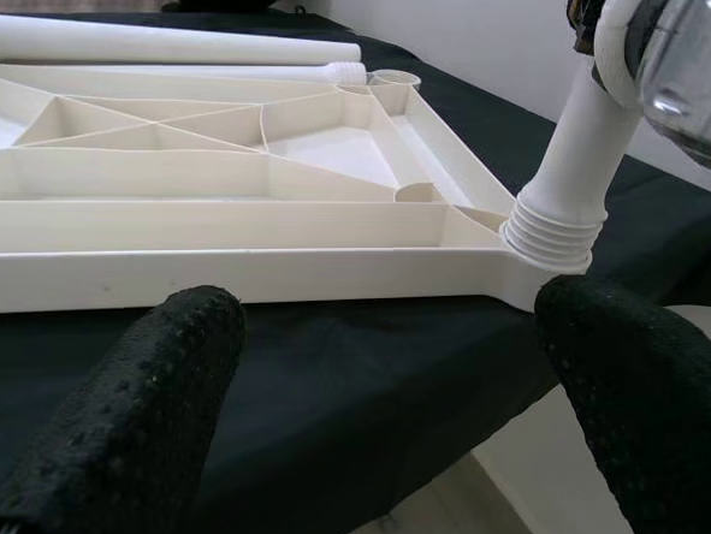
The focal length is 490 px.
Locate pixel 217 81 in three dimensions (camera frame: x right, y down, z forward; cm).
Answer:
(-12.8, -17.1, 45.0)

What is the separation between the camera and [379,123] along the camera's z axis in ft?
1.492

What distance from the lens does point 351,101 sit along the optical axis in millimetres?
472

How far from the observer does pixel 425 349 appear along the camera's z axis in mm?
250

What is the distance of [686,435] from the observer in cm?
6.2

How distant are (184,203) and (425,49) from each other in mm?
589

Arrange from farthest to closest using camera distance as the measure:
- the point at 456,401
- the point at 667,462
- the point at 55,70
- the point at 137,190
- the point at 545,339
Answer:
1. the point at 55,70
2. the point at 137,190
3. the point at 456,401
4. the point at 545,339
5. the point at 667,462

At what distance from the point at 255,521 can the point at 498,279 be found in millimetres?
173

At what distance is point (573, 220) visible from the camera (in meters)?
0.254

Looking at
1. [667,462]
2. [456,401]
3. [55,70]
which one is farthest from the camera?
[55,70]

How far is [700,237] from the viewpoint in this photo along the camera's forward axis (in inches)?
15.94

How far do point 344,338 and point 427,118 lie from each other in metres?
0.289

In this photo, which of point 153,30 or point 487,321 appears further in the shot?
point 153,30

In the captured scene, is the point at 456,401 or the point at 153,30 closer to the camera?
the point at 456,401

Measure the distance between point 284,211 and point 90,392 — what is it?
21.9 cm

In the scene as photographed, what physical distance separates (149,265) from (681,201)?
0.441 metres

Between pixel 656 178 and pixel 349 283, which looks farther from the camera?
pixel 656 178

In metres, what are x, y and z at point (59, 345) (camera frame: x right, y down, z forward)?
(-0.127, 0.034, 0.211)

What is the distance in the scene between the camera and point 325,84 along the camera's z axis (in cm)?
47.1

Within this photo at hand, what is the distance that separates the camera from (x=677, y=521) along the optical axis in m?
0.064

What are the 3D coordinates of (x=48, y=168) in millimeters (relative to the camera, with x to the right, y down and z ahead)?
(-193, -62, 308)

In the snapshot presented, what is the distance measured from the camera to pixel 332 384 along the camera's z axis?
0.224 m

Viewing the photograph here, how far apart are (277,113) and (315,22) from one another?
1.715 feet
